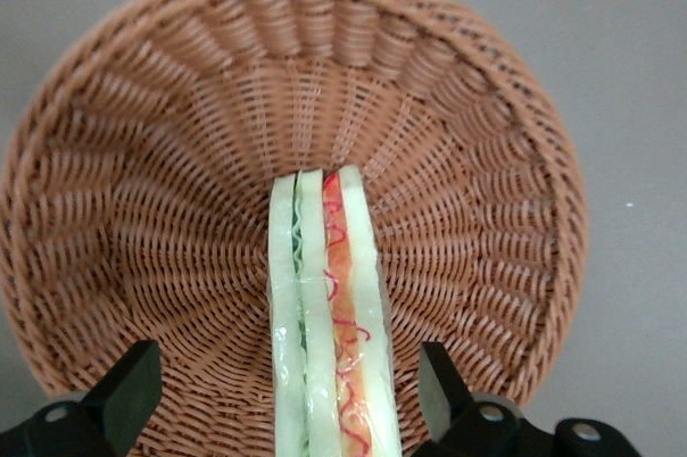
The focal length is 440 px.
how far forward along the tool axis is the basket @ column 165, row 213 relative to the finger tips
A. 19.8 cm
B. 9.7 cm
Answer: B.
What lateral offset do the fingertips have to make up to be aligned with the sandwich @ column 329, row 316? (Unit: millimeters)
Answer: right 14 mm
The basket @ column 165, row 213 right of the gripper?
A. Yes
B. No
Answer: B.
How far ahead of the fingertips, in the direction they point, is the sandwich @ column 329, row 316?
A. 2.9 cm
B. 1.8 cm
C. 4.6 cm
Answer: A.
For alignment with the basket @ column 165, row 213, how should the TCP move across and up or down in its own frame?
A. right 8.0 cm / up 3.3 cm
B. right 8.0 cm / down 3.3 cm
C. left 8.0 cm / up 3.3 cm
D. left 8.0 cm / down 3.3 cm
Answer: C.
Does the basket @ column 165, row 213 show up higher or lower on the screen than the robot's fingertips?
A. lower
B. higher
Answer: B.
